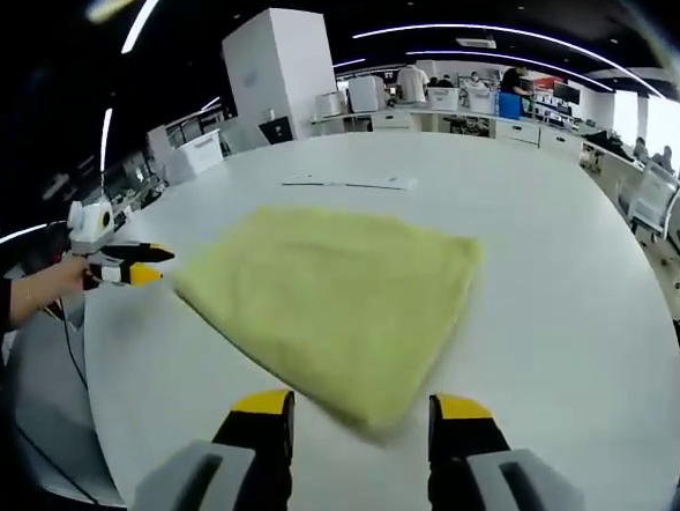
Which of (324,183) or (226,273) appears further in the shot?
(324,183)

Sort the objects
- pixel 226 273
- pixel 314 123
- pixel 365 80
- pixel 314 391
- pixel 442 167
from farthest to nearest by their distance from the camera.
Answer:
pixel 314 123 → pixel 365 80 → pixel 442 167 → pixel 226 273 → pixel 314 391

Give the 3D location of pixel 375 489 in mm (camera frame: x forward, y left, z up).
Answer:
(86, -17, -127)

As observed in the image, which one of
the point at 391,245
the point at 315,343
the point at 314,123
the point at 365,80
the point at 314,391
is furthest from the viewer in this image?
the point at 314,123

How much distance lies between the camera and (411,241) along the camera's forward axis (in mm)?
258

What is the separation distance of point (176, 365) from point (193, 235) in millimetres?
326

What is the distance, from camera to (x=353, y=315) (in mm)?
195

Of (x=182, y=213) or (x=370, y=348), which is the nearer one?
(x=370, y=348)

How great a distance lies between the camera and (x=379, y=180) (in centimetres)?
43.4

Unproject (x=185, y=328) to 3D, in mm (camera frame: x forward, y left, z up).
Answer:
(223, 175, -76)

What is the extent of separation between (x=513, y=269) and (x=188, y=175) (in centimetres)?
159.9

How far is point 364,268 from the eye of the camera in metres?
0.236

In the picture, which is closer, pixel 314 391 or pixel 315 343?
pixel 314 391

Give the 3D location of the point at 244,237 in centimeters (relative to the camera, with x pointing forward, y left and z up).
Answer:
(35.3, 14.7, 3.0)

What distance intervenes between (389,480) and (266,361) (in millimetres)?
127

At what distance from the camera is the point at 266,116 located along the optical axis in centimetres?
252.2

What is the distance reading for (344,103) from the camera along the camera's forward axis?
2.277 m

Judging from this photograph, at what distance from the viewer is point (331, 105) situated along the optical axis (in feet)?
7.276

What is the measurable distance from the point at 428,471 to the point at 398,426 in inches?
1.39

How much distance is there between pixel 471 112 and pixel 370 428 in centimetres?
228.4

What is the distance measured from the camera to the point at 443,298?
0.599 feet

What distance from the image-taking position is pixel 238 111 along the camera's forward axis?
8.792 ft

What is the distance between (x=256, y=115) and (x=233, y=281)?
3105 millimetres
